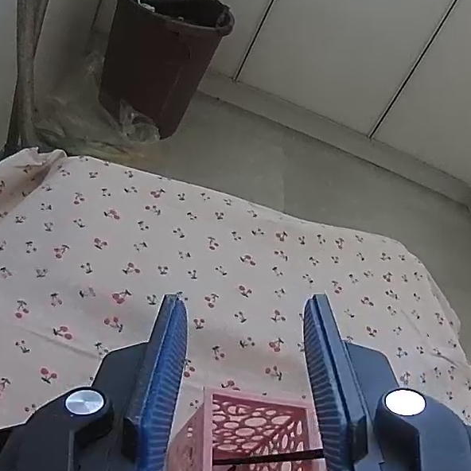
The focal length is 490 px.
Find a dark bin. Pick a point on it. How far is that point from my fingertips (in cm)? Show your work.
Where the fingertips would meet: pixel (247, 318), depth ~ 13.1 cm
Dark bin: pixel (157, 60), depth ~ 92.1 cm
Forward = object depth - fingertip depth = 92.1 - 13.1 = 79.0 cm
Right of the fingertips ~ -17.5 cm
Down from the fingertips ~ -28.7 cm
Straight-line distance = sqrt(forward**2 + right**2 + down**2) = sqrt(79.0**2 + (-17.5)**2 + (-28.7)**2) = 85.9 cm
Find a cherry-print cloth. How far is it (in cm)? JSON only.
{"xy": [56, 258], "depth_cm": 43.1}
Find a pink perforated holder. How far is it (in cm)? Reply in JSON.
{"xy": [232, 422], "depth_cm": 31.0}
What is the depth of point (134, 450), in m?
0.07
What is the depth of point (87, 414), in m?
0.07
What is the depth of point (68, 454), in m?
0.06
